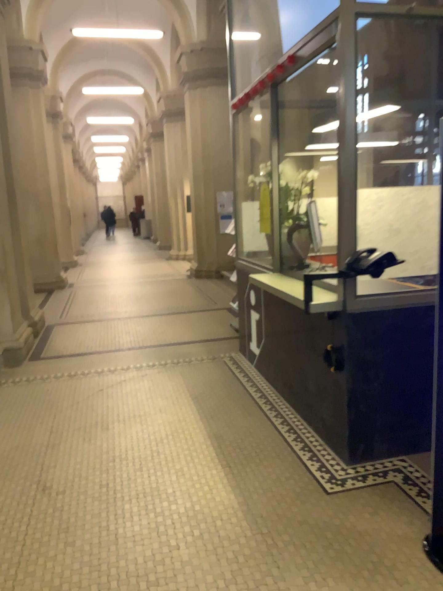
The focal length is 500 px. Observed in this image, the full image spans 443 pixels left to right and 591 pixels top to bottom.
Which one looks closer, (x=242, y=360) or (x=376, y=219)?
(x=376, y=219)

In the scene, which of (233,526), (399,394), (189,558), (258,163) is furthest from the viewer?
(258,163)

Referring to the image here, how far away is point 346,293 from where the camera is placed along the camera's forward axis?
2729mm

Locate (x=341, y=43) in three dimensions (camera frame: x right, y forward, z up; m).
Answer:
(0.62, 2.55, 1.26)

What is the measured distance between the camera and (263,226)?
4145mm

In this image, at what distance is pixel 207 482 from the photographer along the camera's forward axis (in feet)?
9.06

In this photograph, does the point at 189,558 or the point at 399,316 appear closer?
the point at 189,558

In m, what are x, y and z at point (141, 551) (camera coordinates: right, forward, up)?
(-0.36, 2.23, -1.18)

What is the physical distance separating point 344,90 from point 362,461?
208 centimetres

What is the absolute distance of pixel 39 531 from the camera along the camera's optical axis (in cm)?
241

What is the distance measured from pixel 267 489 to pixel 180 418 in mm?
1123

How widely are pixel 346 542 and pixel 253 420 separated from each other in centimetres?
137

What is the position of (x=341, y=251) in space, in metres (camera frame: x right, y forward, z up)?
(0.67, 2.72, 0.21)

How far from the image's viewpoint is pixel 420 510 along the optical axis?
8.05ft

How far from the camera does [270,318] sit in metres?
4.17

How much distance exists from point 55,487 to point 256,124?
3.01m

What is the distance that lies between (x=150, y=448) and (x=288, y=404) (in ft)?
3.69

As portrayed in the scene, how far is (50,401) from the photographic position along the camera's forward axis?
4.01 m

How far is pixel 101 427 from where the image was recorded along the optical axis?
3516 mm

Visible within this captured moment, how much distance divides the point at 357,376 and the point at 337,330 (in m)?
0.29

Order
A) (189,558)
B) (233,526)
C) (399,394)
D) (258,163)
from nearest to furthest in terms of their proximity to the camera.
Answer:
(189,558) < (233,526) < (399,394) < (258,163)

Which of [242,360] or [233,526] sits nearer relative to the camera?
[233,526]

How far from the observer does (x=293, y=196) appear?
439 cm
